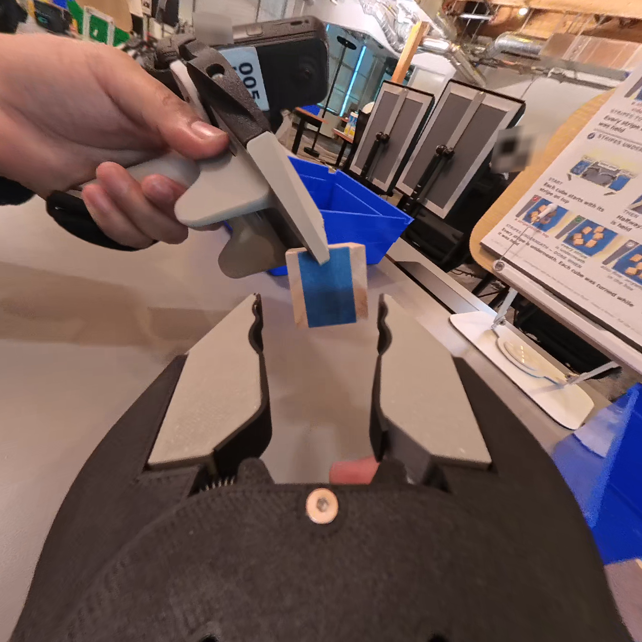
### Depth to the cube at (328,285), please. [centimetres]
I'd say 13.5 cm.

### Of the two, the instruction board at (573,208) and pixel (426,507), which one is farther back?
The instruction board at (573,208) sits farther back.

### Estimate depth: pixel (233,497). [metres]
0.051 m, roughly.

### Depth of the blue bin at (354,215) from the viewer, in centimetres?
About 36.2 cm from the camera.

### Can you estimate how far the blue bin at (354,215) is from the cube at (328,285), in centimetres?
About 26.2 cm.

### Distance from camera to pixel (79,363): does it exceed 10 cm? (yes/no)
yes

